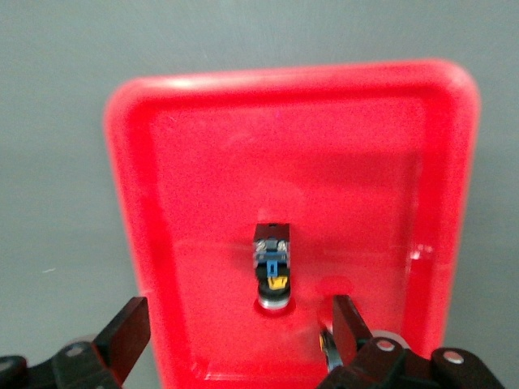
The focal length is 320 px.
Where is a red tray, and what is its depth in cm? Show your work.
Location: (139, 203)
Edges: (128, 238), (461, 218)
Size in the image = √((461 − 128)² + (238 − 218)²) = 334 px
True size ≈ 27.1 cm
Distance from the camera = focal length × true size ÷ size in the image = 320 × 27.1 ÷ 334 = 26.0 cm
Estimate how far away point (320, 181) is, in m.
0.265
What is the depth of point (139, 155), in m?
0.253
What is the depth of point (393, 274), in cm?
28.8
